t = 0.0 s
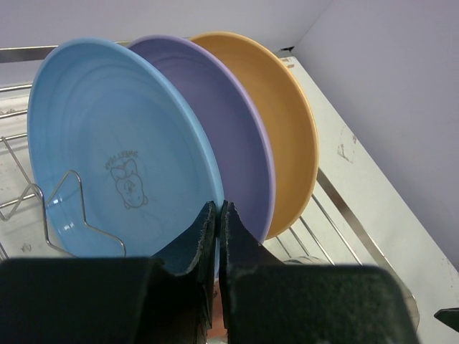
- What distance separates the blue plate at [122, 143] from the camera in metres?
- 0.178 m
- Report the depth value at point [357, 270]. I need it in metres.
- 0.034 m
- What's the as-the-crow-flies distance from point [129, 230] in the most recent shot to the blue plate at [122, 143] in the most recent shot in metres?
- 0.058 m
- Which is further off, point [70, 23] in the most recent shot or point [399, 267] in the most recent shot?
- Point [399, 267] in the most recent shot
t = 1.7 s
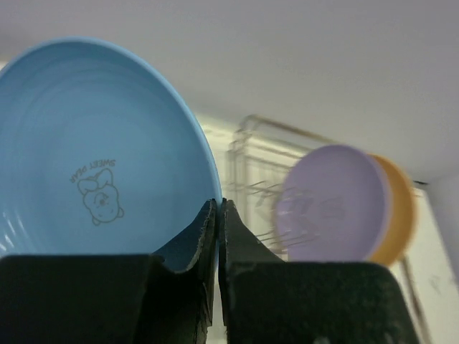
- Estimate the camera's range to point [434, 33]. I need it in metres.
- 0.389 m
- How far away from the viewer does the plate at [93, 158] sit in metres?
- 0.160 m
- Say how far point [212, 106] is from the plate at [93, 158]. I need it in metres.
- 0.377 m
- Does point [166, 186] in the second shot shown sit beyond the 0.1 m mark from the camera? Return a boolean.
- True
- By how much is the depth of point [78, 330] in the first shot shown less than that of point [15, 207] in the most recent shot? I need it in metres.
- 0.135 m
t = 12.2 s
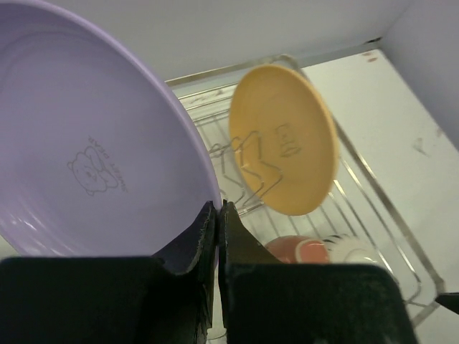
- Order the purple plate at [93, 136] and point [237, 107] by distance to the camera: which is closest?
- The purple plate at [93, 136]
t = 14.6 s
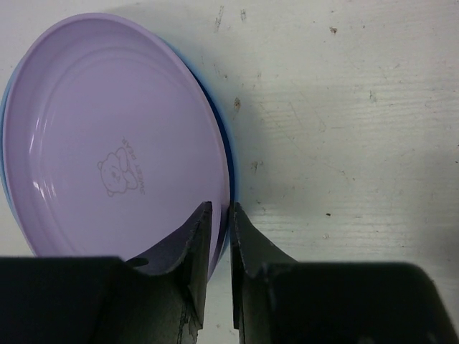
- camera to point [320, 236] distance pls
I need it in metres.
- 0.182 m
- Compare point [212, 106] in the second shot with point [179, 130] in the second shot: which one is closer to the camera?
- Point [179, 130] in the second shot
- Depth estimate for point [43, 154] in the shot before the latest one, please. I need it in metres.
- 0.186 m
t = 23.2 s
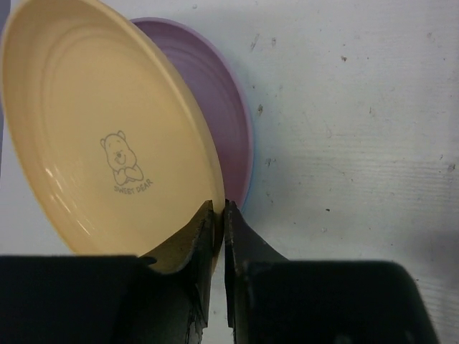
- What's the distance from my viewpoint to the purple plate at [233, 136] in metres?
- 0.223 m
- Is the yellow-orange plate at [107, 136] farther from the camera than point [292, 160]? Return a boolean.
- False
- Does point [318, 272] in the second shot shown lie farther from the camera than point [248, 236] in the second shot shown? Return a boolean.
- False
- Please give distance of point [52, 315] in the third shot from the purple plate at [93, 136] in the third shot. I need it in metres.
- 0.151 m
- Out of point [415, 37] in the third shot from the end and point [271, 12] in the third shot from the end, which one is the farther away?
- Point [415, 37] in the third shot from the end
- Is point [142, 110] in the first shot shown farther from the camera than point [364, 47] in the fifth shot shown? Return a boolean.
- False
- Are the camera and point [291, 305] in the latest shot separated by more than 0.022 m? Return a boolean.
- True
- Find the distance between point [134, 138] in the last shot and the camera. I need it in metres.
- 0.160 m
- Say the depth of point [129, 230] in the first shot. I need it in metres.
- 0.187 m
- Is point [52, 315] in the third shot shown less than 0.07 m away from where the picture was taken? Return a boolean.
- True
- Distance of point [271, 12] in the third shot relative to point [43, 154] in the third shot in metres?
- 0.408 m
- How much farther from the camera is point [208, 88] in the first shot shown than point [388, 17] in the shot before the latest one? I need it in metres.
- 0.035 m
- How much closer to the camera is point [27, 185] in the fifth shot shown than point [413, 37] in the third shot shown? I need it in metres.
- 0.340 m
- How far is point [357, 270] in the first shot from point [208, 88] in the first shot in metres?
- 0.167 m
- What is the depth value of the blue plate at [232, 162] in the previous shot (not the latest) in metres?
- 0.191 m
